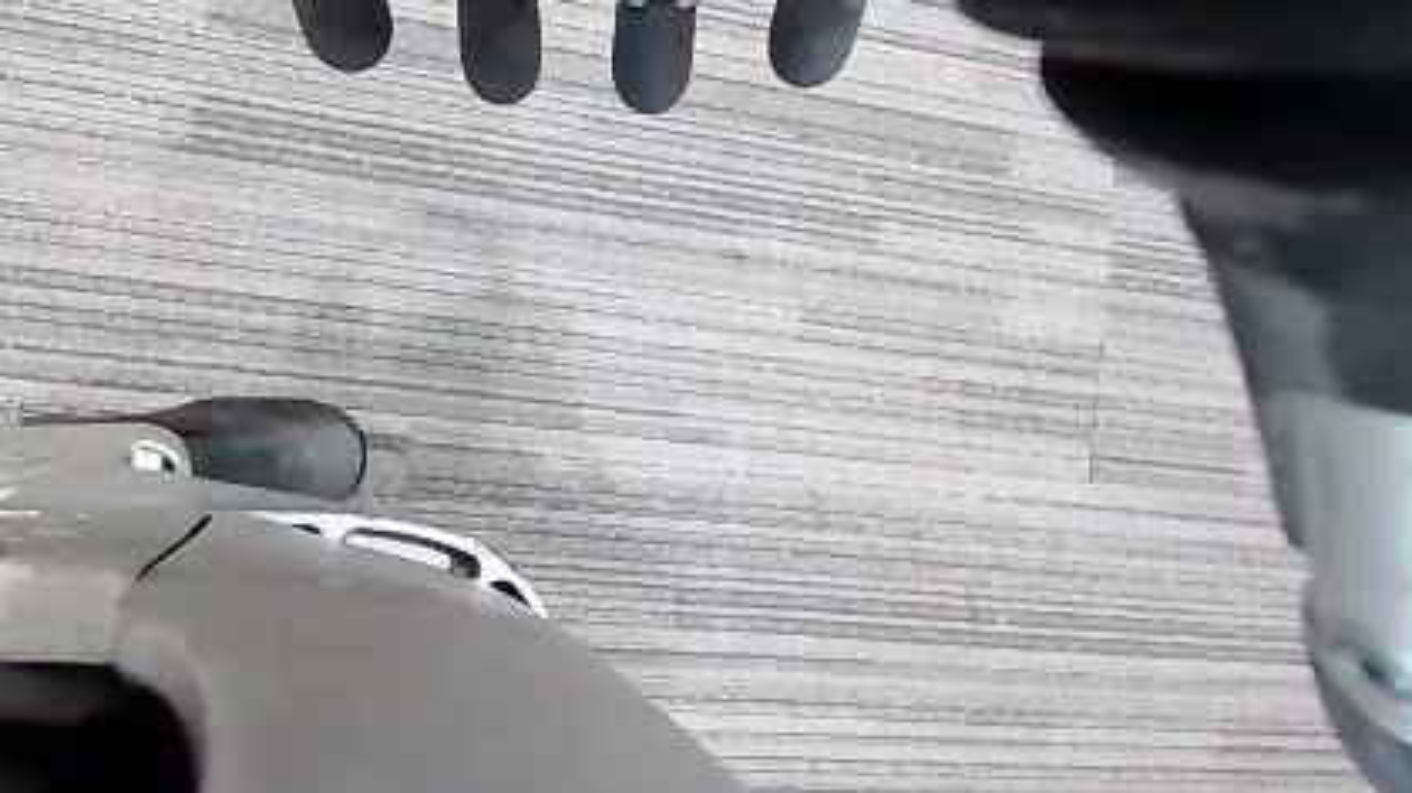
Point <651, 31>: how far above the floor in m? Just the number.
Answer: 0.433
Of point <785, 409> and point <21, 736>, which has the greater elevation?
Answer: point <21, 736>
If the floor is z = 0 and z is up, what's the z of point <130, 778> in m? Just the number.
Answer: 0.474
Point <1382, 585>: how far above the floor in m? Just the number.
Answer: 0.526
